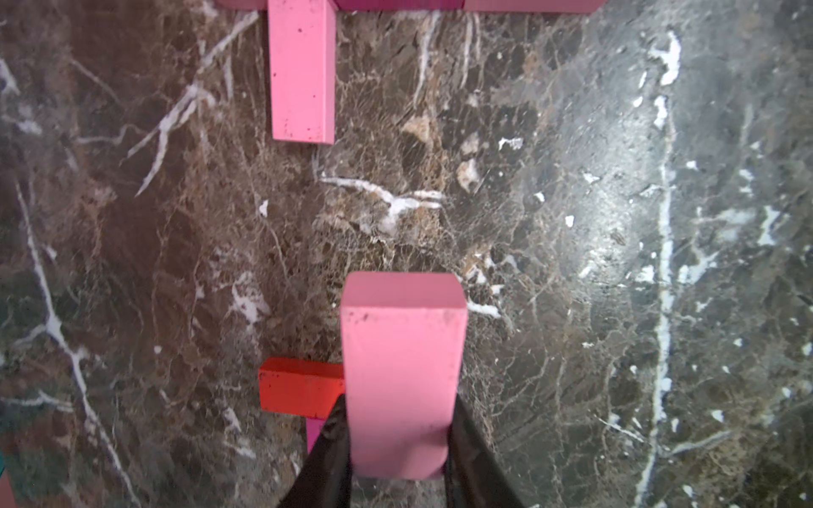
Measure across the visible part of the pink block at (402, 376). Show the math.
Physical size: about 2.7 cm
Edge pixels: (345, 375), (458, 377)
Size in the image = sqrt((458 - 345)^2 + (377 - 375)^2) = 113 px
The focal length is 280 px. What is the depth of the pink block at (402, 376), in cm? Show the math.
Depth = focal length * physical size / size in the image = 280 * 2.7 / 113 = 6.7 cm
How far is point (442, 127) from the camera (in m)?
0.151
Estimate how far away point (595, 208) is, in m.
0.151
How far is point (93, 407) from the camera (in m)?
0.230
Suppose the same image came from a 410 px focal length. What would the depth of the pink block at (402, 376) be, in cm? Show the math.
Depth = focal length * physical size / size in the image = 410 * 2.7 / 113 = 9.8 cm
